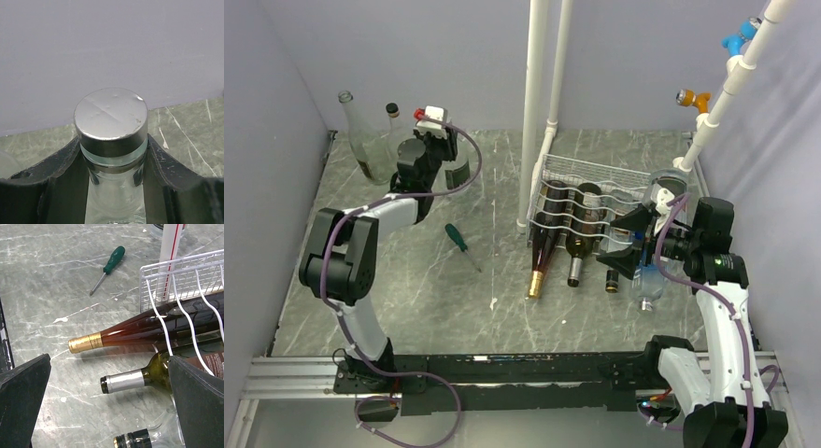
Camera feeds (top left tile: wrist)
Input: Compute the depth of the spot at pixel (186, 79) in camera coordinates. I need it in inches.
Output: approx. 16.4 inches
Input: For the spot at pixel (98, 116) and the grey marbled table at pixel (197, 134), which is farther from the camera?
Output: the grey marbled table at pixel (197, 134)
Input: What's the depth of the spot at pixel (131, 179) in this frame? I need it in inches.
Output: approx. 4.7 inches
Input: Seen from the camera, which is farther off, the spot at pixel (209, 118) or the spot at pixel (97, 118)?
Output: the spot at pixel (209, 118)
